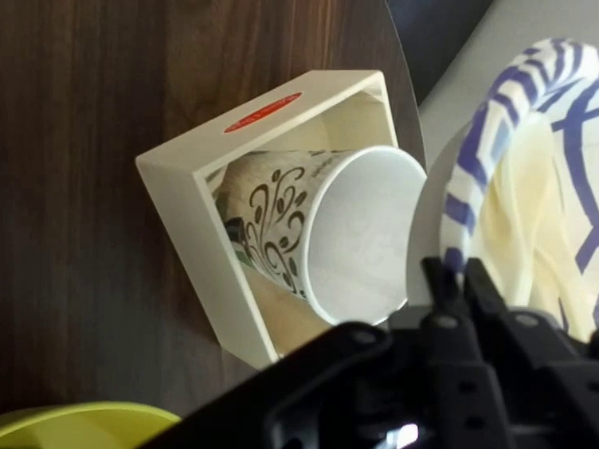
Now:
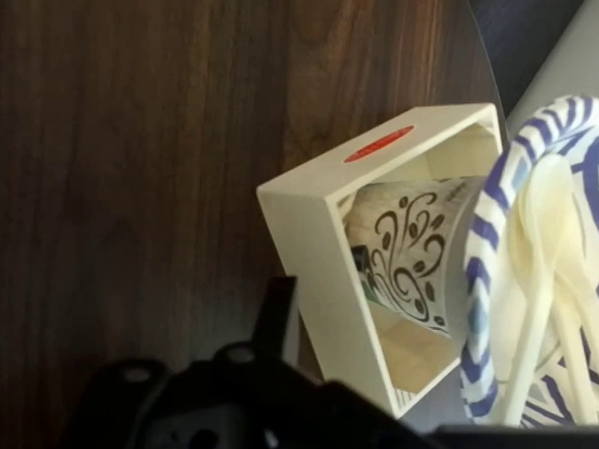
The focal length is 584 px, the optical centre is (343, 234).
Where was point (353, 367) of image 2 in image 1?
[243, 337]
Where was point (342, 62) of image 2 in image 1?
[228, 25]
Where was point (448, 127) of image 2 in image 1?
[333, 95]
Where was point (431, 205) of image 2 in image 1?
[298, 181]
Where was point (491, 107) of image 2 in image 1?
[378, 74]
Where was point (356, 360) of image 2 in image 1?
[244, 330]
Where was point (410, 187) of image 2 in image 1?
[285, 159]
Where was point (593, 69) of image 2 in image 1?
[538, 15]
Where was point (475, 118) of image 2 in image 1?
[362, 85]
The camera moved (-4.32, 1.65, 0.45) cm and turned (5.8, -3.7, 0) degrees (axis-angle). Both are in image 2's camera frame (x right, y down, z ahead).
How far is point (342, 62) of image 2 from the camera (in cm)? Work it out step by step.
Match in image 1: (228, 25)
Lens distortion: small
With the camera's turn undone = (228, 25) rotated by (-5.8, 3.7, 0) degrees = (270, 91)
Parallax in x = 270 − 342 = -72 px
Pixels from centre = 270 − 343 = -73 px
Depth = (focal length × move right − pixels from centre × move ahead) / parallax = (584 × (-4.32) − (-73) × 0.45) / (-72) = (-2522.88 − (-32.85)) / (-72) = -2490.03 / (-72) = 34.6 cm
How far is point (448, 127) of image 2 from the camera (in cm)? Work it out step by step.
Match in image 1: (333, 95)
Lens distortion: small
With the camera's turn undone = (333, 95) rotated by (-5.8, 3.7, 0) degrees = (371, 156)
Parallax in x = 371 − 448 = -77 px
Pixels from centre = 371 − 343 = 28 px
Depth = (focal length × move right − pixels from centre × move ahead) / parallax = (584 × (-4.32) − 28 × 0.45) / (-77) = (-2522.88 − 12.6) / (-77) = -2535.48 / (-77) = 32.9 cm
